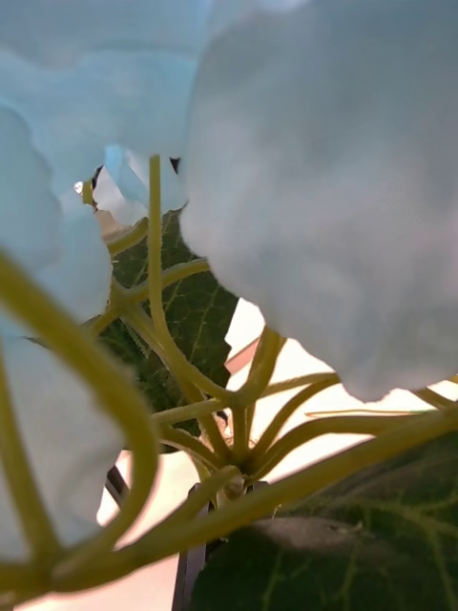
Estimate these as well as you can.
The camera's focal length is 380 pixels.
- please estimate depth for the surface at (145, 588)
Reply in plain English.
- Maybe 43.5 cm.
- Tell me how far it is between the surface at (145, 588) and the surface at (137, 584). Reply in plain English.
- The distance is about 1.3 cm.
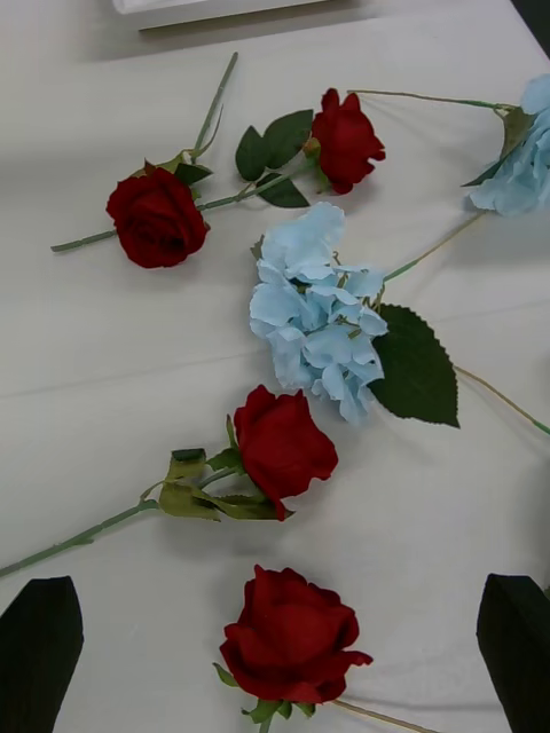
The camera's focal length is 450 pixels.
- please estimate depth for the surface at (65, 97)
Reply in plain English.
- Maybe 54.3 cm.
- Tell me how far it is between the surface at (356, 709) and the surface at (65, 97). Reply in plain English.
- The distance is about 68.0 cm.
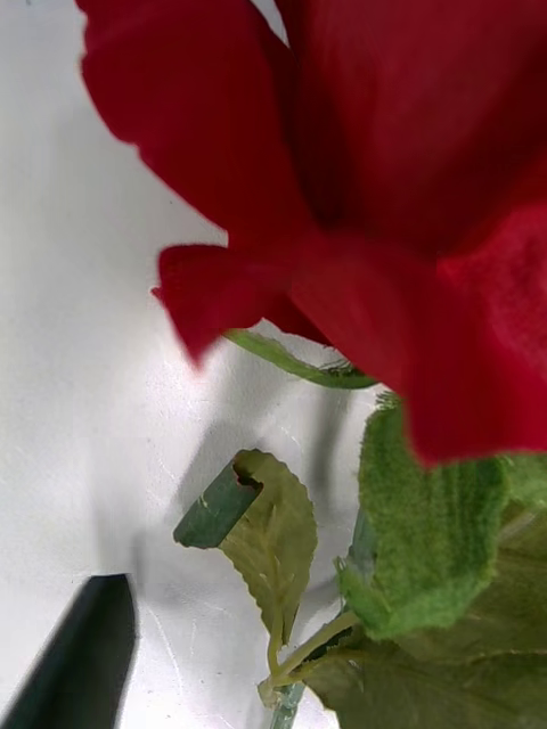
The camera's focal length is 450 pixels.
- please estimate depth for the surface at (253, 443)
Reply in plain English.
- Maybe 9.4 cm.
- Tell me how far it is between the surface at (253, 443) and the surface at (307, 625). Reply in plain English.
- The distance is about 5.1 cm.
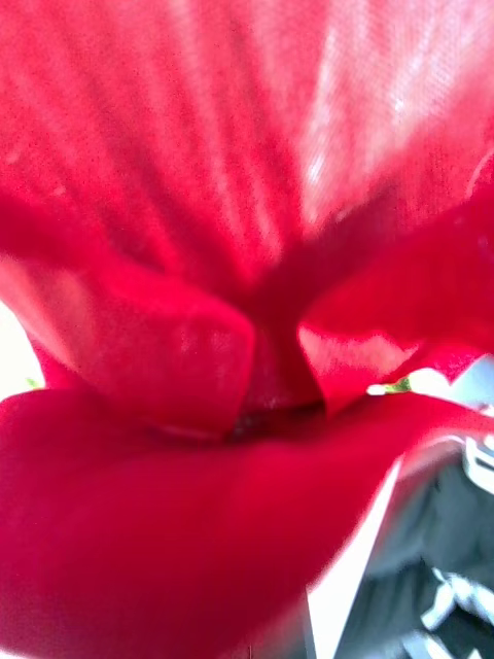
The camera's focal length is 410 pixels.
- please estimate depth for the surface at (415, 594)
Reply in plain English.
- Maybe 104.0 cm.
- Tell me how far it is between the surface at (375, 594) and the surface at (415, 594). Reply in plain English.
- The distance is about 10.1 cm.
